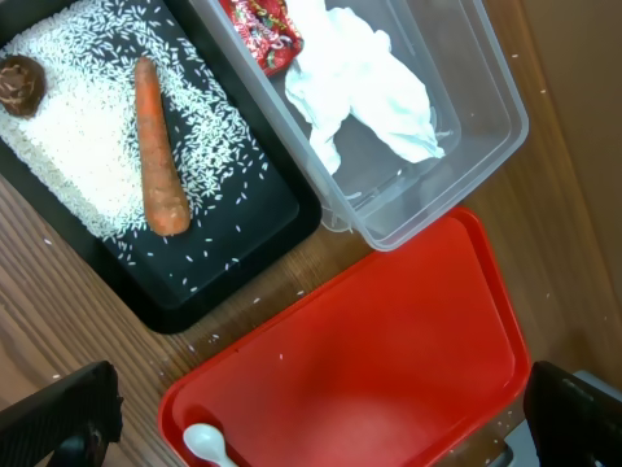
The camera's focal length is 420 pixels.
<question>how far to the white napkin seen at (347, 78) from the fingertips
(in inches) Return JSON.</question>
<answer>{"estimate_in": 13.0}</answer>
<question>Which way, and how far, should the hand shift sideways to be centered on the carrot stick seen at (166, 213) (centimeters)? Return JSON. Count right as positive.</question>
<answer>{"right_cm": -13.0}</answer>
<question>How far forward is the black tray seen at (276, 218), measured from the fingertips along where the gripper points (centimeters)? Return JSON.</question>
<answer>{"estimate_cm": 30.9}</answer>
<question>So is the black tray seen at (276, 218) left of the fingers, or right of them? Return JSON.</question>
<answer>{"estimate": "left"}</answer>
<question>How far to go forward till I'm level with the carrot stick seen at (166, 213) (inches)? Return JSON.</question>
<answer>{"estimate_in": 9.6}</answer>
